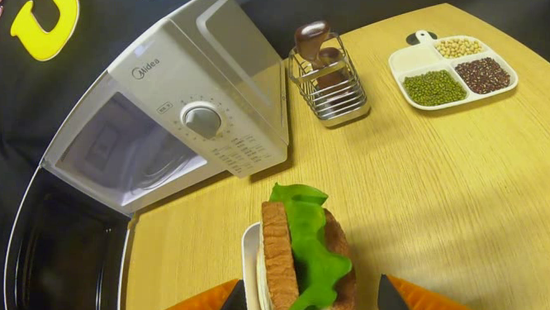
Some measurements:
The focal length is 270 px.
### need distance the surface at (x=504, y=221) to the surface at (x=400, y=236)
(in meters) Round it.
~0.10 m

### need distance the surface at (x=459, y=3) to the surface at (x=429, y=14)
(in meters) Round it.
~0.11 m

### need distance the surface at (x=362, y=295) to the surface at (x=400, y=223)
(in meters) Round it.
~0.09 m

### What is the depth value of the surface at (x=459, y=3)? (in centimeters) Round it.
It's about 39 cm away.

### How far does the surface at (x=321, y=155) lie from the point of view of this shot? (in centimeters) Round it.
34 cm from the camera.

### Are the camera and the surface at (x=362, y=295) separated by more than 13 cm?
yes

